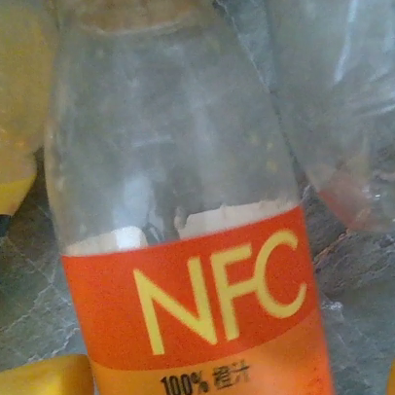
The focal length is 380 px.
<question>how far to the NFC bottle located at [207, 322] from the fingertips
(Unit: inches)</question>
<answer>1.1 inches</answer>
